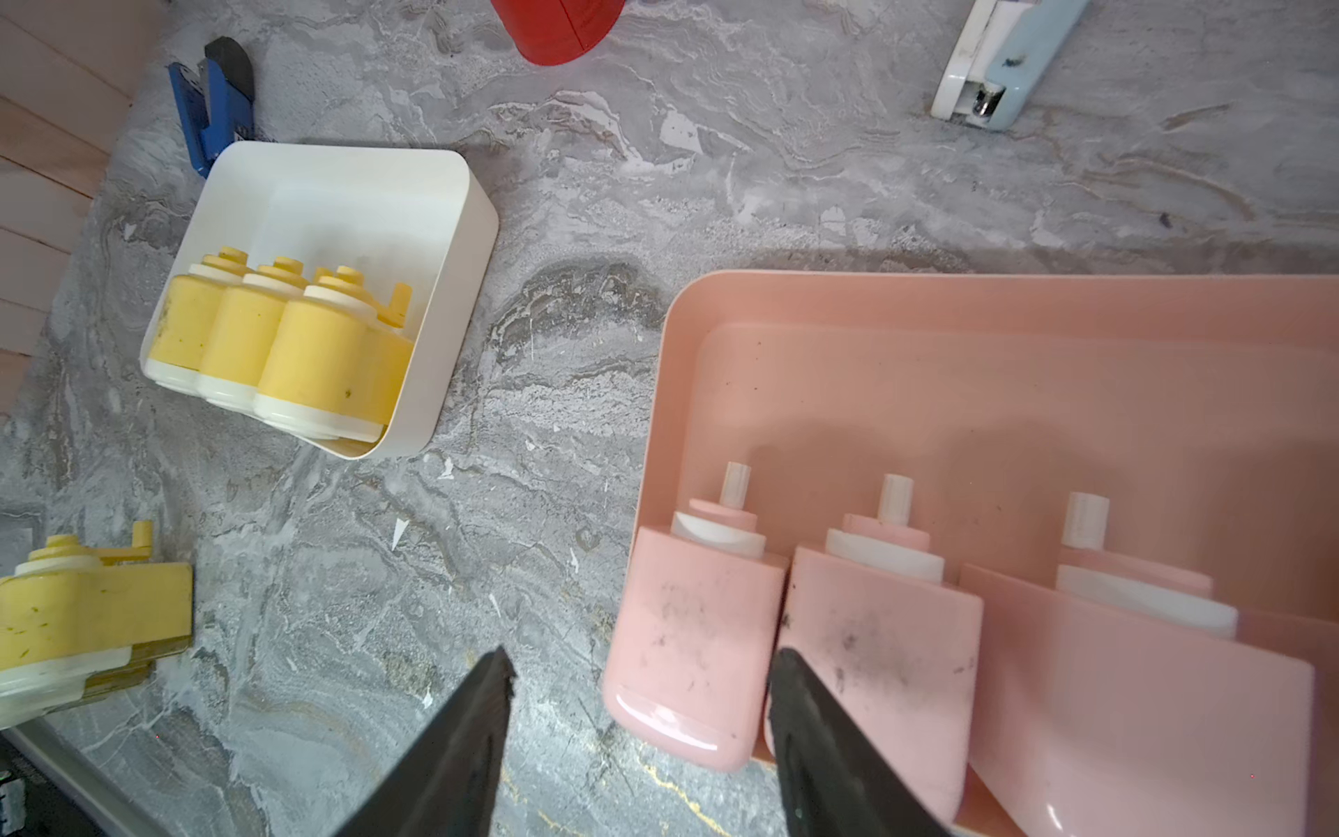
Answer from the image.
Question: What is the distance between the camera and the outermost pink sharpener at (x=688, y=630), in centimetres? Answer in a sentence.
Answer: From the viewpoint of this photo, the outermost pink sharpener at (x=688, y=630) is 15.4 centimetres away.

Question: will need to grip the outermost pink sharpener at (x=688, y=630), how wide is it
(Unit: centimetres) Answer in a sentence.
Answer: From the image, the width of the outermost pink sharpener at (x=688, y=630) is estimated at 5.2 centimetres.

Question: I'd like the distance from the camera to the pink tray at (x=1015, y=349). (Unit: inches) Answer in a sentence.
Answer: The pink tray at (x=1015, y=349) is at a depth of 8.2 inches.

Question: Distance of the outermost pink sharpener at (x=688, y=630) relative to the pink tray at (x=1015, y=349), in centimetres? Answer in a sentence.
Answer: A straight line from the pink tray at (x=1015, y=349) to the outermost pink sharpener at (x=688, y=630) would be 18.6 centimetres long.

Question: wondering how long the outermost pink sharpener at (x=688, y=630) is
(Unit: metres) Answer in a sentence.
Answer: Measured along its longest side, the outermost pink sharpener at (x=688, y=630) is about 0.108 metres.

